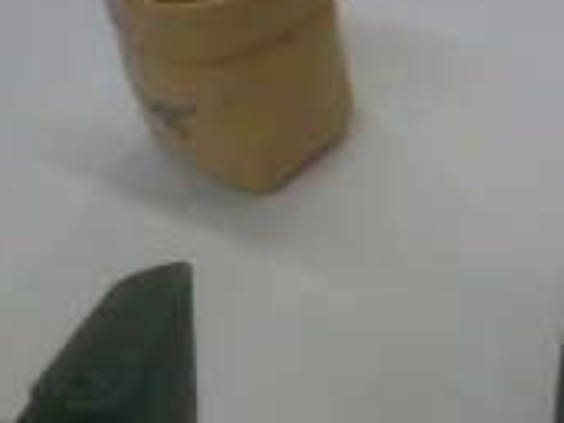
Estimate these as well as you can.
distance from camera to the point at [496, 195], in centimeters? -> Roughly 24.0 cm from the viewpoint.
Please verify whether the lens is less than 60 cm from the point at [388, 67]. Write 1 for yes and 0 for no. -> 1
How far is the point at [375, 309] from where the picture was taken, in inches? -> Its depth is about 8.5 in.
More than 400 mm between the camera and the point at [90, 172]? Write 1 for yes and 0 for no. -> 0
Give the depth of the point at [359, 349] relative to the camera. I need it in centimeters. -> About 20.7 cm.
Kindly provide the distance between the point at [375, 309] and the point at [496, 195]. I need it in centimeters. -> Roughly 6.1 cm in a straight line.
